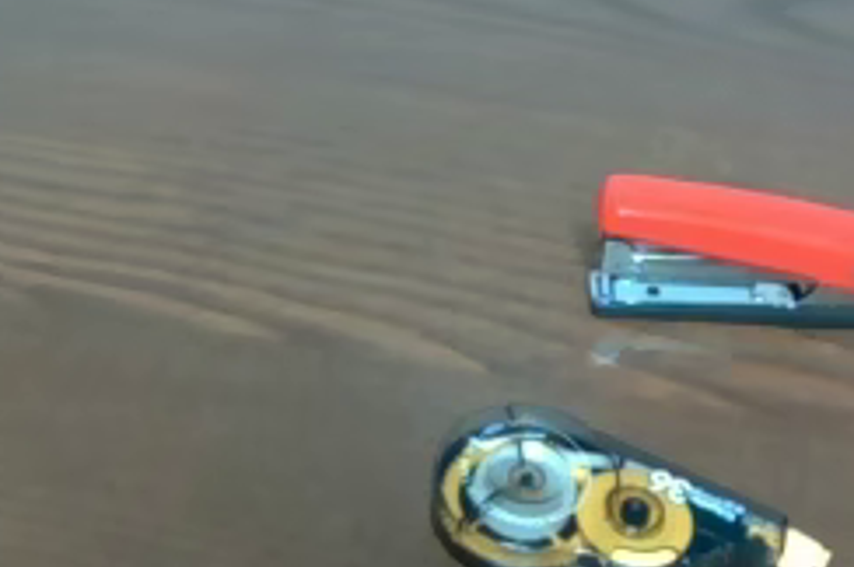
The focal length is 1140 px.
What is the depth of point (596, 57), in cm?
46.4
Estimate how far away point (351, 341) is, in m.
0.33
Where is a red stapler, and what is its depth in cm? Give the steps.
Pixel: (719, 253)
Opposite edges: (762, 322), (769, 192)
Size in the image = √((769 − 762)² + (322 − 192)²) = 130 px
Physical size ≈ 3.9 cm
Depth = focal length × physical size ÷ size in the image = 1140 × 3.9 ÷ 130 = 34.2 cm
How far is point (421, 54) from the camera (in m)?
0.46
